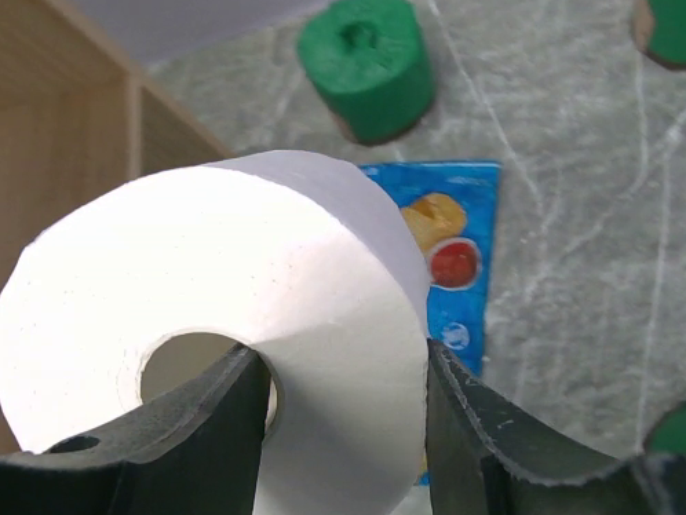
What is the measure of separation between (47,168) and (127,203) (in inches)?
14.05

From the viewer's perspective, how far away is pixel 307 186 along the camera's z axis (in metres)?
0.133

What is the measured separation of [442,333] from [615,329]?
157 millimetres

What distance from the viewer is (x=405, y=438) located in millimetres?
135

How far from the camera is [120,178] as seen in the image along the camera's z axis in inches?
16.03

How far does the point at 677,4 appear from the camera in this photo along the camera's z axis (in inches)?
17.76

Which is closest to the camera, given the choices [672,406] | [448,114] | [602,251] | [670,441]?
[670,441]

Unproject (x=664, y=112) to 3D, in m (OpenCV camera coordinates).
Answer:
(0.315, -0.143, 0.516)

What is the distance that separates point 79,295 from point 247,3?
61.8 cm

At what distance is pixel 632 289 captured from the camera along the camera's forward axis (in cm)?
48.1

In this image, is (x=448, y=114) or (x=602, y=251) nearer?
(x=602, y=251)

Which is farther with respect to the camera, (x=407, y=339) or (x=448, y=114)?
(x=448, y=114)

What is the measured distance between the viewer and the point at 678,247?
479mm

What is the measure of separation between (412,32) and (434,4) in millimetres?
164

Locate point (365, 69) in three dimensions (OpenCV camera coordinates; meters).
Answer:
(0.021, -0.169, 0.493)

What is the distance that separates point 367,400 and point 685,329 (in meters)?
0.443

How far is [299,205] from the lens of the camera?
0.122 meters

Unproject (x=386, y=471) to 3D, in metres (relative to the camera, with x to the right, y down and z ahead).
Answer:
(0.011, 0.056, 0.138)

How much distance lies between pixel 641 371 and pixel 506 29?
0.382m

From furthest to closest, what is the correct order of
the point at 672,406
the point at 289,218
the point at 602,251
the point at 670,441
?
the point at 602,251, the point at 672,406, the point at 670,441, the point at 289,218

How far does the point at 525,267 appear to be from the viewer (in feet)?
1.686

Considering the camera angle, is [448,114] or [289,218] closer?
[289,218]

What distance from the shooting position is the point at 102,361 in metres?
0.133
